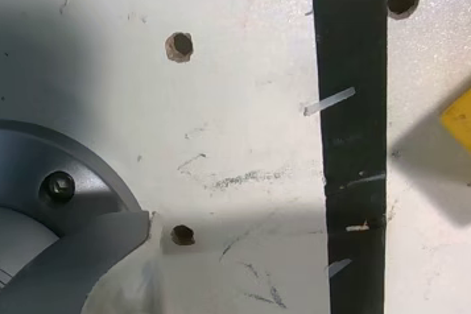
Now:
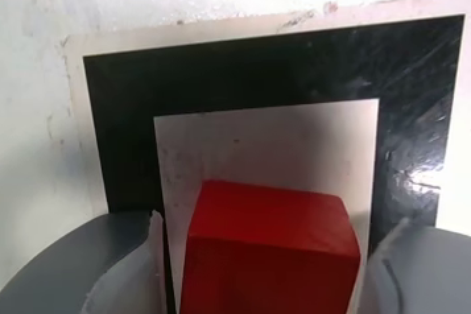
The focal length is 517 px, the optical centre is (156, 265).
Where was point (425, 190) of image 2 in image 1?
out of view
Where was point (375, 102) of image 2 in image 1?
out of view
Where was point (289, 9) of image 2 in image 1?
out of view
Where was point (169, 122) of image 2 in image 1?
out of view
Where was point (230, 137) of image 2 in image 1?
out of view
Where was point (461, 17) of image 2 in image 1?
out of view
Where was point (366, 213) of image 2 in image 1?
out of view
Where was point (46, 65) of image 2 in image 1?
out of view
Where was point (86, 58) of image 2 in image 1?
out of view
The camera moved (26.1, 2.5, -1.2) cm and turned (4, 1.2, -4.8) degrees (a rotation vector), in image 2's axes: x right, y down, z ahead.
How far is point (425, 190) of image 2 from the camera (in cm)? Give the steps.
Same point in image 1: out of view, so can't triangulate
Depth by eye ≈ 14.5 cm
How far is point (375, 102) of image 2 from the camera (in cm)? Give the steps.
Same point in image 1: out of view, so can't triangulate
Depth by eye ≈ 13.6 cm
